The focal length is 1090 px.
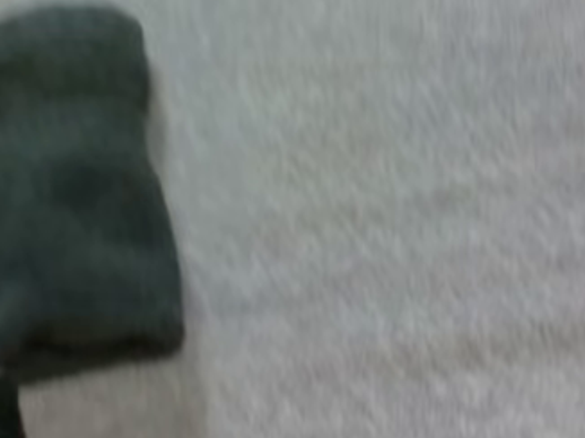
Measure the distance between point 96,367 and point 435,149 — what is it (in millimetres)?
155

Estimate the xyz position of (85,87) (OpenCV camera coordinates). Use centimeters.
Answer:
(-8.0, -5.1, 41.8)

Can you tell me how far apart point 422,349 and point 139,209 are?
0.114 meters

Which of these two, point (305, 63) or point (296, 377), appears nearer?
point (296, 377)

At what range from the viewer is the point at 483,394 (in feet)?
1.259

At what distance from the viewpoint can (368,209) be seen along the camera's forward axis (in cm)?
42.0

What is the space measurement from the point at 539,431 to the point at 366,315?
0.232 feet

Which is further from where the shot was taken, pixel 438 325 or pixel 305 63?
pixel 305 63

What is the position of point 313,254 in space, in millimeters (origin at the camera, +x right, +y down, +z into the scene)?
(8, 13, 411)

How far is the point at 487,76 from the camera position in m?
0.448

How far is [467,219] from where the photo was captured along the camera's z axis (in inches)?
16.41

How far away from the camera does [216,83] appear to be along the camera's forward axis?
0.450 metres

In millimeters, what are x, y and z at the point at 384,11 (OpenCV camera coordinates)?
(40, -89, 466)

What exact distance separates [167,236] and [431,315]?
0.101 m

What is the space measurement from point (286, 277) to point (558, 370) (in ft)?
0.334

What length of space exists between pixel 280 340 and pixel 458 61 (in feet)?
0.468

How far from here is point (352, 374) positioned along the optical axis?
388mm

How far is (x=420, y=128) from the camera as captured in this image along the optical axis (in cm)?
43.7

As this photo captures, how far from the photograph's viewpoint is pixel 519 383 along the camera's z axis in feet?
1.264

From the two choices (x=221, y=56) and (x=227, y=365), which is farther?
(x=221, y=56)

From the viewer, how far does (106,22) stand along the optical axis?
43.3 cm
